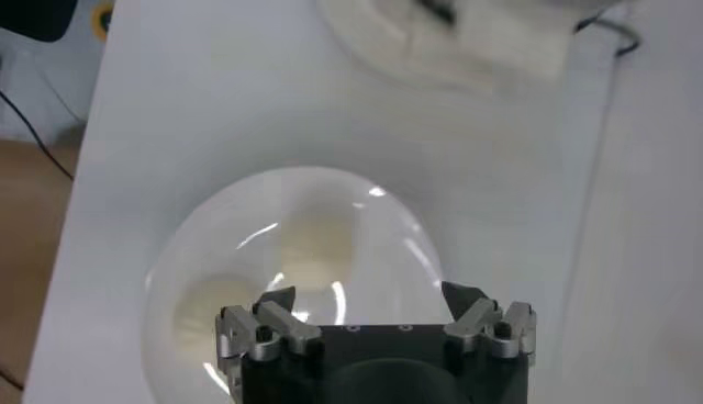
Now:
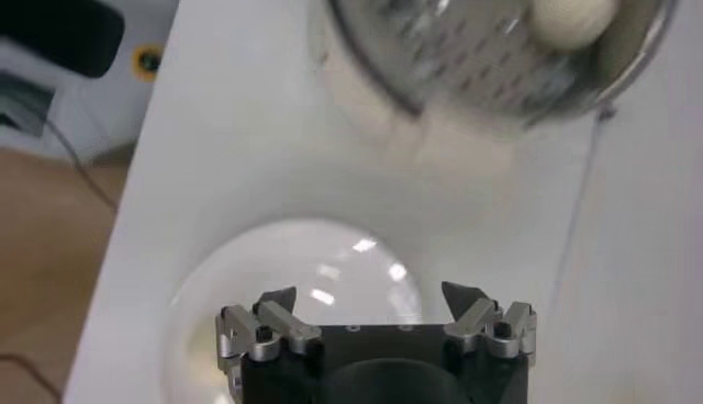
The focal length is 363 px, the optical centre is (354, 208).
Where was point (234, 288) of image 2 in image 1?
[217, 252]
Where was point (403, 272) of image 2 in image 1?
[412, 227]
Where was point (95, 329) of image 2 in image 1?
[50, 308]
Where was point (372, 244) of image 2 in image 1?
[375, 193]
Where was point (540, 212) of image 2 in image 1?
[557, 159]
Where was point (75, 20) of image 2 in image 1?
out of view
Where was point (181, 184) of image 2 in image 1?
[147, 132]
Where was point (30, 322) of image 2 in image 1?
out of view
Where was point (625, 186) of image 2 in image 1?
[645, 129]
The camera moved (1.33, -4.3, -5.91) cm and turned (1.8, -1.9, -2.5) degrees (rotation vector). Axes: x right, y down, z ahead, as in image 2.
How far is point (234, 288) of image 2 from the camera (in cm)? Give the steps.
In image 1: (217, 252)
Lens distortion: small
With the camera's turn undone = (217, 252) rotated by (-1.8, 1.9, 2.5) degrees = (228, 257)
Shift in y = 257 - 288 = -31 px
Pixels from centre = 257 - 208 = 49 px
Depth = (focal length · move down - pixels from centre · move ahead) / shift = (363 · (-4.3) - 49 · (-5.91)) / (-31) = (-1560.9 - (-289.59)) / (-31) = -1271.31 / (-31) = 41.0 cm
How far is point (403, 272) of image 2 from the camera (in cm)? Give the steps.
In image 1: (412, 227)
Lens distortion: small
With the camera's turn undone = (412, 227) rotated by (-1.8, 1.9, 2.5) degrees = (423, 241)
Shift in y = 241 - 272 = -31 px
Pixels from centre = 241 - 208 = 33 px
Depth = (focal length · move down - pixels from centre · move ahead) / shift = (363 · (-4.3) - 33 · (-5.91)) / (-31) = (-1560.9 - (-195.03)) / (-31) = -1365.87 / (-31) = 44.1 cm
